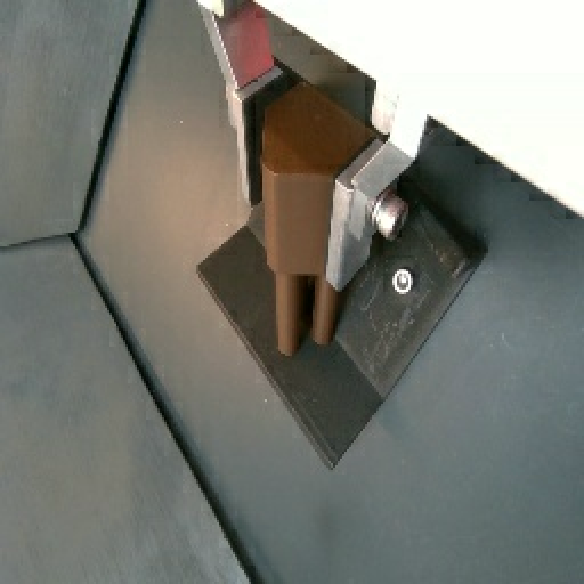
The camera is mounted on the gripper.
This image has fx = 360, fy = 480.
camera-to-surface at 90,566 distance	0.258 m
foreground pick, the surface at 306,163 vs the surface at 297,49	the surface at 306,163
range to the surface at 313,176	0.113 m
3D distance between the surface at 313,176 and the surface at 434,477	0.144 m
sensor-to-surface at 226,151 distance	0.250 m
